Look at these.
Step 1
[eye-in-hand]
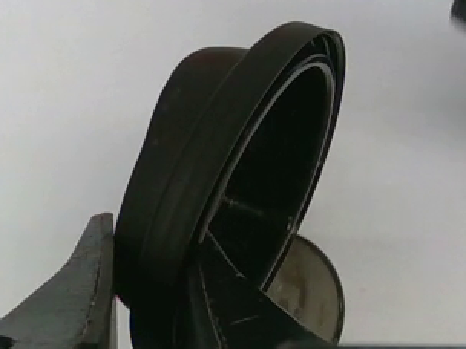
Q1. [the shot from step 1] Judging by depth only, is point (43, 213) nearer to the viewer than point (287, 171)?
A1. no

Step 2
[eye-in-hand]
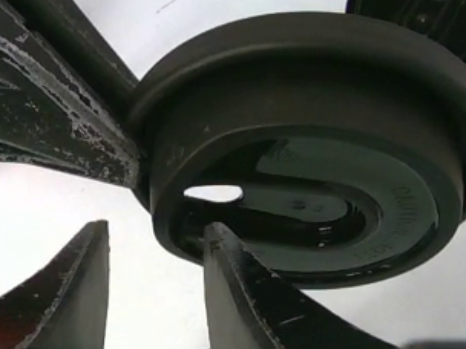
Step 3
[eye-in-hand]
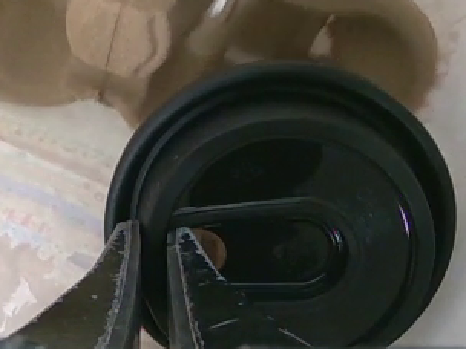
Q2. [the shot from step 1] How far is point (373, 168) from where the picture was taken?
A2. The estimated depth of point (373, 168) from the camera is 425 mm.

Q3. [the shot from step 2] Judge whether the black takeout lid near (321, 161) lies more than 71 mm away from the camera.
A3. yes

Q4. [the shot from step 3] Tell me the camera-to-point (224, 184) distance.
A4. The distance between the lens and point (224, 184) is 150 mm.

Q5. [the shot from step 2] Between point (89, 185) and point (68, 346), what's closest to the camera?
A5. Of the two, point (89, 185) and point (68, 346), the one nearest the camera is point (68, 346).

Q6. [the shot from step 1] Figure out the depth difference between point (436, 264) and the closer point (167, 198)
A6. The extra depth of point (436, 264) over point (167, 198) is 338 mm.

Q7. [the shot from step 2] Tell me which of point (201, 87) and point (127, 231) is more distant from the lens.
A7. Of point (201, 87) and point (127, 231), the one sitting further away is point (127, 231).

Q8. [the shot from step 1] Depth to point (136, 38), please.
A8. The camera sees point (136, 38) at a depth of 378 mm.

